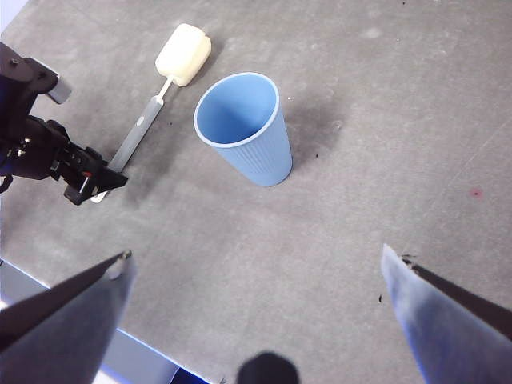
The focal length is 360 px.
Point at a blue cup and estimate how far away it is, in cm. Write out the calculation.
Position in the image: (238, 119)
Edges: (229, 76), (251, 180)
Span in pixels = √((251 − 229)² + (180 − 76)²) = 106 px
Physical span ≈ 10.8 cm
Depth = focal length × physical span / span in pixels = 360 × 10.8 / 106 = 36.7 cm
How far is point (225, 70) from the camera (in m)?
0.51
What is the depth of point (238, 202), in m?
0.41
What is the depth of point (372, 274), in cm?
33.3
